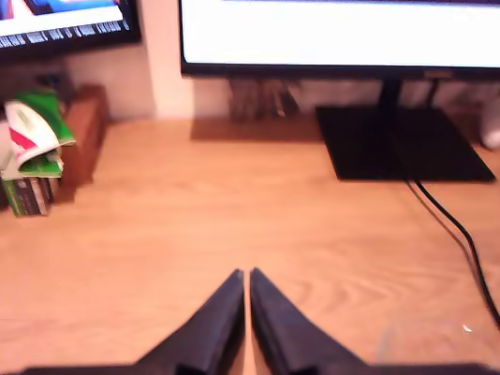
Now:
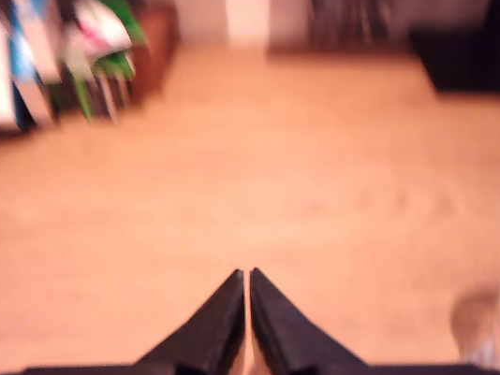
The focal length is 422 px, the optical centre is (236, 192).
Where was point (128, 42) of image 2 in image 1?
[56, 143]
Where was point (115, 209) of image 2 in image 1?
[48, 317]
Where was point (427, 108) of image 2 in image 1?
[331, 189]
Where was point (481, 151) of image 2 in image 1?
[374, 233]
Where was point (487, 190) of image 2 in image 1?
[377, 273]
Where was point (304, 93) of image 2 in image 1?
[226, 176]
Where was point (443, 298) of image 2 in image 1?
out of view
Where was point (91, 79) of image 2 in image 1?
[21, 181]
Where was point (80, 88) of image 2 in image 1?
[10, 189]
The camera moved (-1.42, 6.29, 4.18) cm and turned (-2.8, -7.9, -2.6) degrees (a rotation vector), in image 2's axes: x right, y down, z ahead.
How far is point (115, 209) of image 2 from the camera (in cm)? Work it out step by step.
Match in image 1: (48, 317)
Lens distortion: small
Corrected for the turn = (48, 317) rotated by (2.8, 7.9, 2.6) degrees = (111, 282)
Shift in y = 282 - 209 = 73 px
Pixels from centre = 282 - 192 = 90 px
Depth = (focal length · move down - pixels from centre · move ahead) / shift = (422 · 6.29 - 90 · 4.18) / 73 = (2654.38 - 376.2) / 73 = 2278.18 / 73 = 31.2 cm
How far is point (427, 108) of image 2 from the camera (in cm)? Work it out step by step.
Match in image 1: (331, 189)
Lens distortion: small
Corrected for the turn = (331, 189) rotated by (2.8, 7.9, 2.6) degrees = (395, 174)
Shift in y = 174 - 108 = 66 px
Pixels from centre = 174 - 192 = -18 px
Depth = (focal length · move down - pixels from centre · move ahead) / shift = (422 · 6.29 - (-18) · 4.18) / 66 = (2654.38 - (-75.24)) / 66 = 2729.62 / 66 = 41.4 cm
